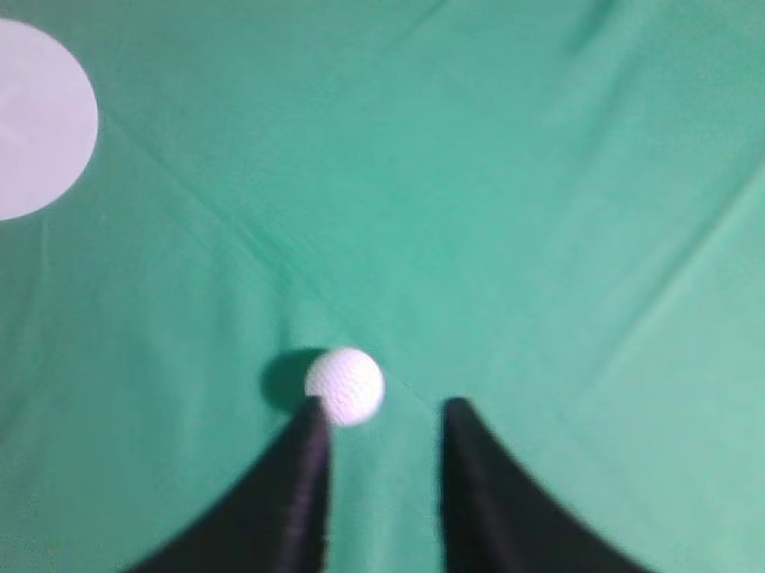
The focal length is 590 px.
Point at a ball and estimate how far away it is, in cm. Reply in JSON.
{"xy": [343, 376], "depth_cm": 29.3}
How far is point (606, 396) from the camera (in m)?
0.334
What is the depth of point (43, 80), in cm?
34.9
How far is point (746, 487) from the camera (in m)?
0.327
